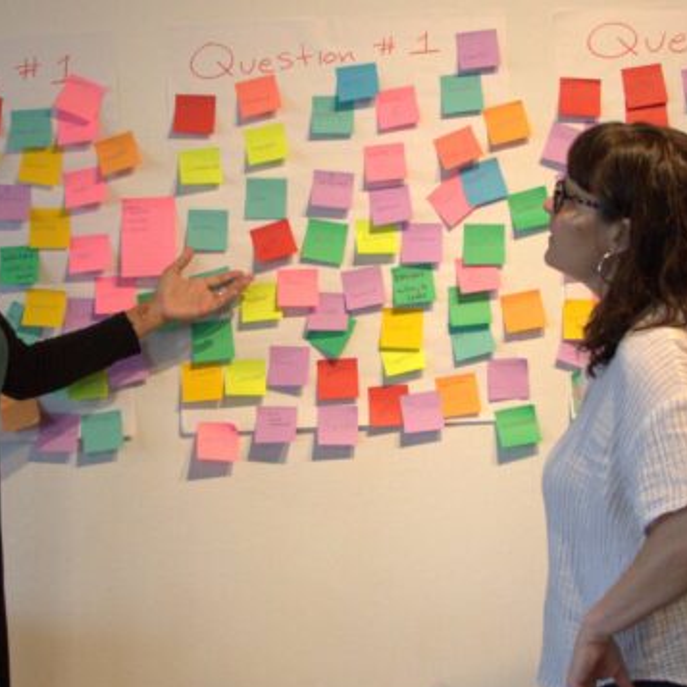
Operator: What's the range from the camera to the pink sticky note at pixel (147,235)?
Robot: 3.02m
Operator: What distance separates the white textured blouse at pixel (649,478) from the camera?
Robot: 2.21m
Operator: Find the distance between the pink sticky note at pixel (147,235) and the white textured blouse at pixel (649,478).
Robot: 1.23m
